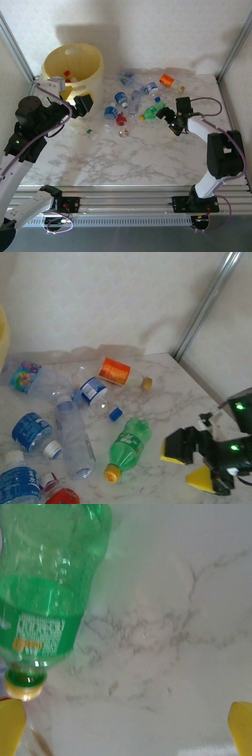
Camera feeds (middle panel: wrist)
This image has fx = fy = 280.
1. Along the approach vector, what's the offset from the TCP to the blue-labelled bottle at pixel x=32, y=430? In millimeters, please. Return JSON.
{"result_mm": 292}
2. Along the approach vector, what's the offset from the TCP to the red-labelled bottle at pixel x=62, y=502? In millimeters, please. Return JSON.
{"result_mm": 182}
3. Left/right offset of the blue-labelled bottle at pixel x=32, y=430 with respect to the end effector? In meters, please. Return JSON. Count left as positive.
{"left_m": 0.154}
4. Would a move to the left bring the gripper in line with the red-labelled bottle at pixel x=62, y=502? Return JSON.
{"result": true}
